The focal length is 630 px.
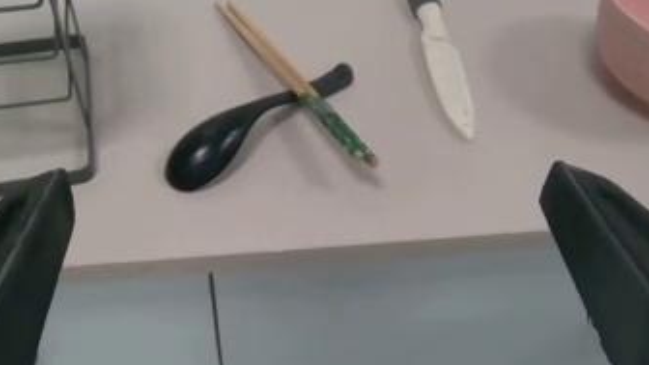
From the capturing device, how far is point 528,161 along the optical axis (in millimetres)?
433

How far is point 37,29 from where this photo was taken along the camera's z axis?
0.489 m

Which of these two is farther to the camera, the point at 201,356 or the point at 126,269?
the point at 201,356

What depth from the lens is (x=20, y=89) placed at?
42.8 cm

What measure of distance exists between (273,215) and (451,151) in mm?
133

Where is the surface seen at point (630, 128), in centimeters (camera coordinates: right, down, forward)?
(21.5, -3.7, 47.1)

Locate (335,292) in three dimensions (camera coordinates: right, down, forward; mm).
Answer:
(6, 74, 424)

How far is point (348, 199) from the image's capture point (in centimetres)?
38.9

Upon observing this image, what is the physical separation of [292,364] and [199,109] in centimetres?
21.8

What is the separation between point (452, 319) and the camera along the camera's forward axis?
1.591 feet

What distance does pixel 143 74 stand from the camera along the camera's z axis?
0.459 metres

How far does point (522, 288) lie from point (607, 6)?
0.205 metres

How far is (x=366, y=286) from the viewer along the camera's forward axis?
16.77 inches

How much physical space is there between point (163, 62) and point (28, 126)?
11.4 centimetres

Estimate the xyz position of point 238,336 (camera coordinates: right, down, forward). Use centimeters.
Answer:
(-6.4, 11.4, 45.6)

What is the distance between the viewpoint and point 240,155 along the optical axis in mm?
406

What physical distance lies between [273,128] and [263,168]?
0.129 feet

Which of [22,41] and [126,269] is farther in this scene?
[22,41]

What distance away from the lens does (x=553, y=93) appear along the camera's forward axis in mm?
490

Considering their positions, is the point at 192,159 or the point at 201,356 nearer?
the point at 192,159

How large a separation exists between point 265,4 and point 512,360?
0.378m
